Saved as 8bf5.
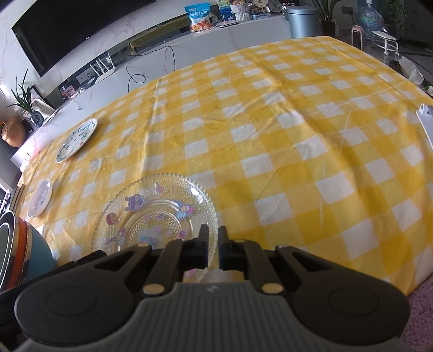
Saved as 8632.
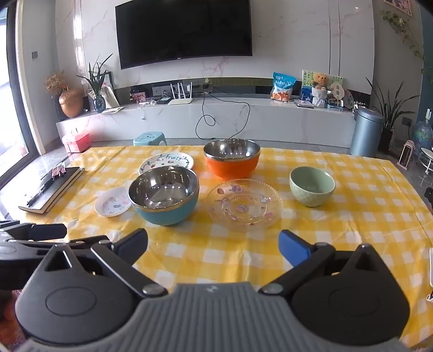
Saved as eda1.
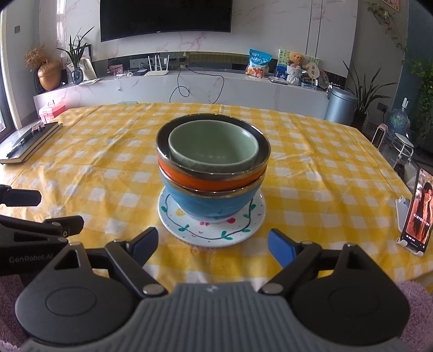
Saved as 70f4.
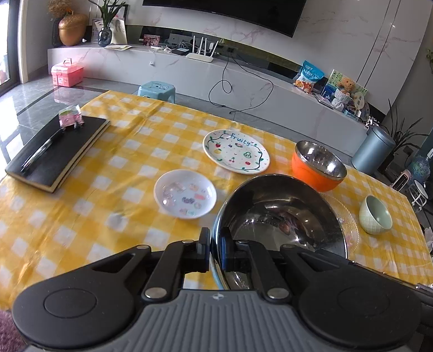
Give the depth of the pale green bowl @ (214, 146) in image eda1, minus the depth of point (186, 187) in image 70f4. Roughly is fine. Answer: -10 cm
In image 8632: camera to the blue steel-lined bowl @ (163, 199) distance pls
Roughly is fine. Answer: around 37 cm
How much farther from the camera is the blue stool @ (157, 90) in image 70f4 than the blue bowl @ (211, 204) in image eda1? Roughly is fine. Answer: 98 cm
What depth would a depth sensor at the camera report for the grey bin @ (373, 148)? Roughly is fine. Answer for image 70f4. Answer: around 129 cm
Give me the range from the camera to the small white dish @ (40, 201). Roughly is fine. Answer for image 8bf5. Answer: around 32 cm
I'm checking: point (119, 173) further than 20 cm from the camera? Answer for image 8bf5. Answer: yes
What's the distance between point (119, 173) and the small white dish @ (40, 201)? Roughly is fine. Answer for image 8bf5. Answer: around 25 cm
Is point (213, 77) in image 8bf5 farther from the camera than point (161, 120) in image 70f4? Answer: no
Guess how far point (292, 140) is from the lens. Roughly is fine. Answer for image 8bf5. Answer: around 22 cm
